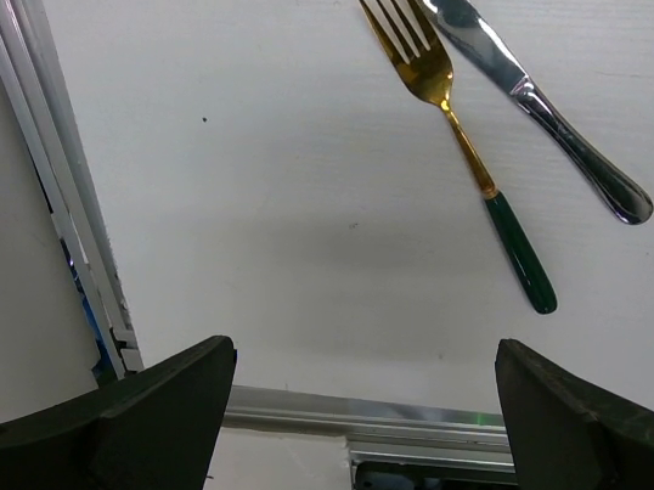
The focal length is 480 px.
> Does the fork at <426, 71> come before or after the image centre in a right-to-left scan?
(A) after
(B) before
B
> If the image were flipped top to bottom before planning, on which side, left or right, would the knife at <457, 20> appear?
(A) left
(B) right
B
